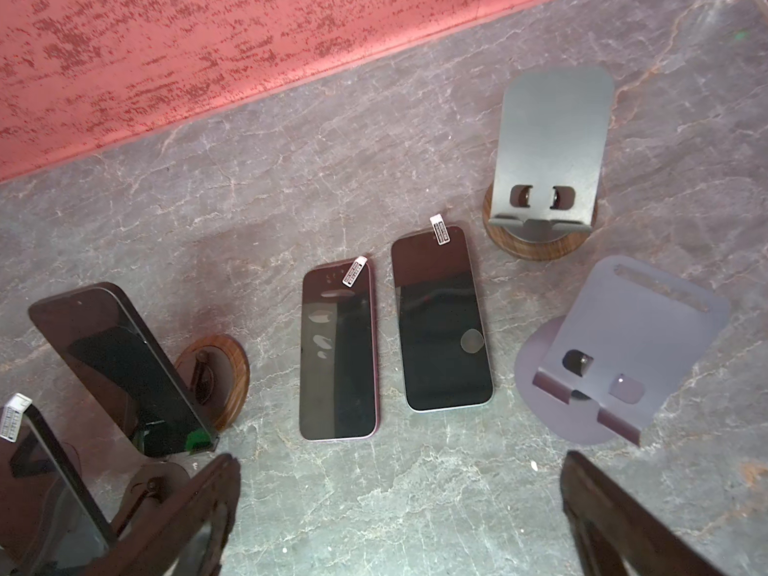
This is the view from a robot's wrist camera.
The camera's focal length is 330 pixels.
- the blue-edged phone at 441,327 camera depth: 27.8 cm
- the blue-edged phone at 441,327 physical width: 6.9 cm
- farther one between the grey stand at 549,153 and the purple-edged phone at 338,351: the purple-edged phone
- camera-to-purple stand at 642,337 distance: 17.1 cm
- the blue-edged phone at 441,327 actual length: 14.7 cm
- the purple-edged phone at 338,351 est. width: 7.2 cm
